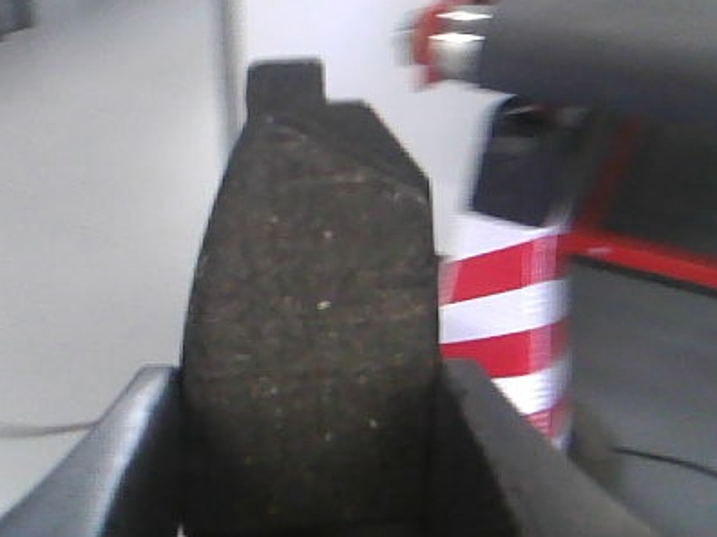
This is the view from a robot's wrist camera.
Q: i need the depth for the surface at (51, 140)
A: 91.1 inches.
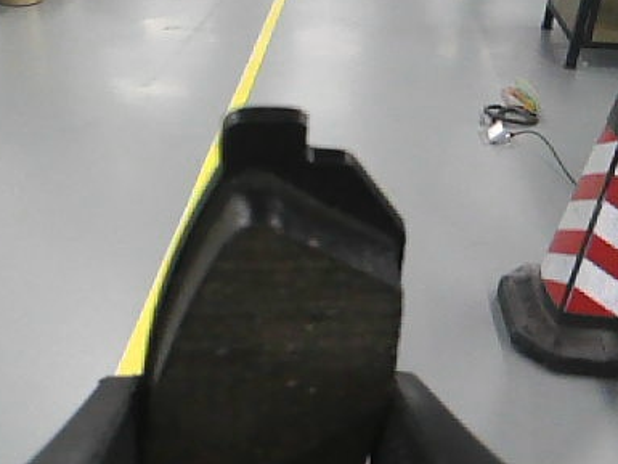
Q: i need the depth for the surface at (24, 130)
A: 105.3 inches.
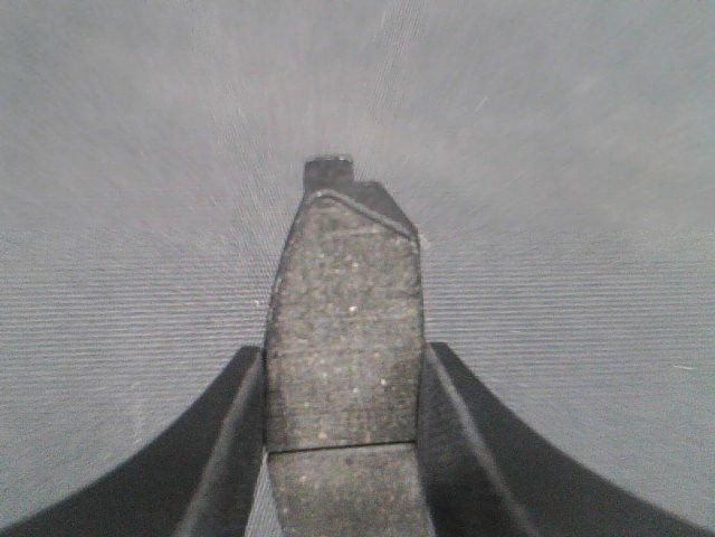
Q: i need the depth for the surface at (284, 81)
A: 10.3 inches.
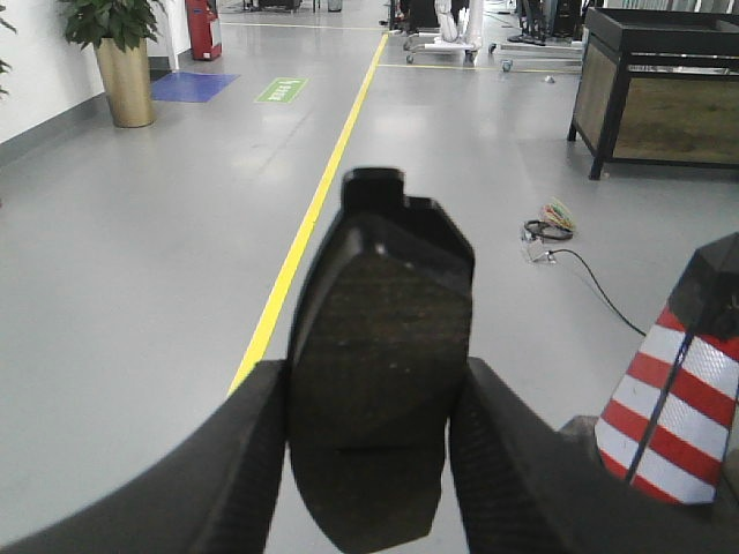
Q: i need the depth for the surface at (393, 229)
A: 4.3 inches.
